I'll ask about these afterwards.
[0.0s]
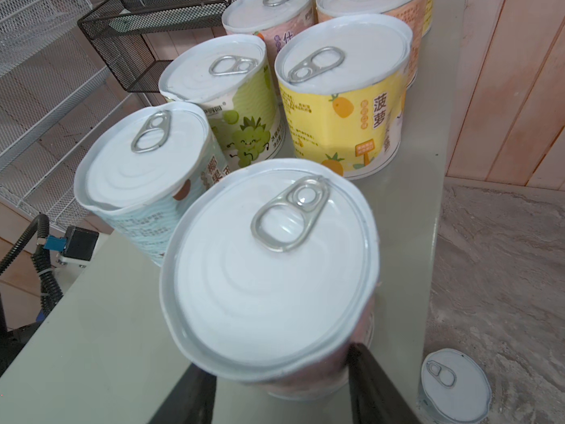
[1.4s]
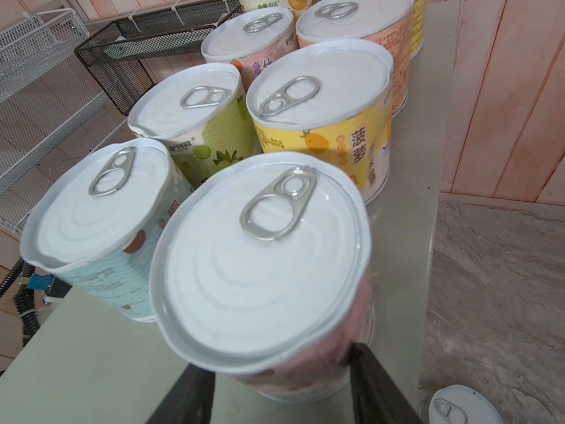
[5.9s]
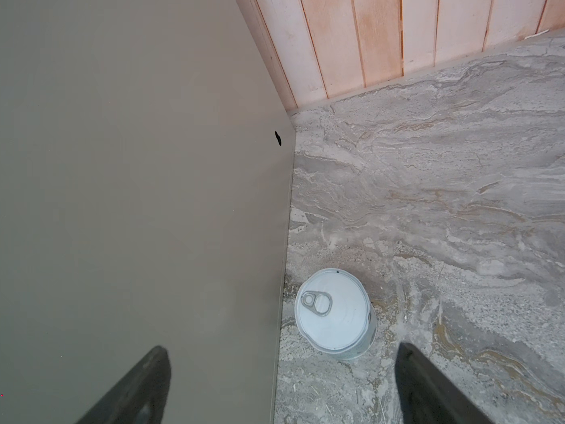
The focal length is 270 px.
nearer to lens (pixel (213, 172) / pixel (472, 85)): pixel (213, 172)
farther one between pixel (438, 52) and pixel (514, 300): pixel (438, 52)
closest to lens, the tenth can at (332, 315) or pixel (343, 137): the tenth can at (332, 315)
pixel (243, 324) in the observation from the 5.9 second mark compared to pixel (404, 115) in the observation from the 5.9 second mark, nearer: pixel (243, 324) in the observation from the 5.9 second mark
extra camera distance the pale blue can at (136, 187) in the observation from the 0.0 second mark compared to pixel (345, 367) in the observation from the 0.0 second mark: 3.3 cm
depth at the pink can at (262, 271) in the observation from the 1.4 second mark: 8.2 cm
